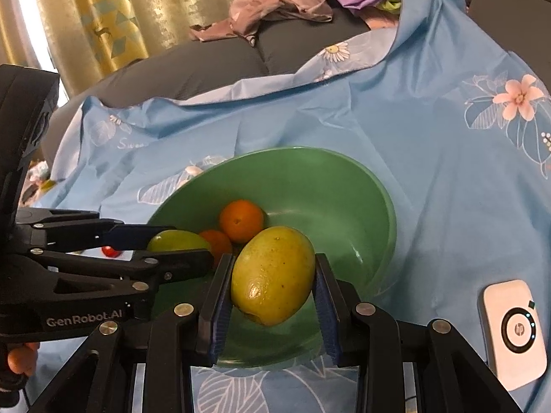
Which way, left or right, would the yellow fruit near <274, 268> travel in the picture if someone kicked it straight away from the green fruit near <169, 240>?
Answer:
Right
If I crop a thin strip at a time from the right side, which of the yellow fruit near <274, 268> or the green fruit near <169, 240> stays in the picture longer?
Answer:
The green fruit
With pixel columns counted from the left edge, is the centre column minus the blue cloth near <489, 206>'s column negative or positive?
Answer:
Negative
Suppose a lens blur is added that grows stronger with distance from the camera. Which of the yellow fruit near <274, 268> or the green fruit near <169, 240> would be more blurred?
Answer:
The green fruit
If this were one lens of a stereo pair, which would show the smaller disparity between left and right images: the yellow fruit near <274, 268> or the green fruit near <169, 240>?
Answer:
The green fruit
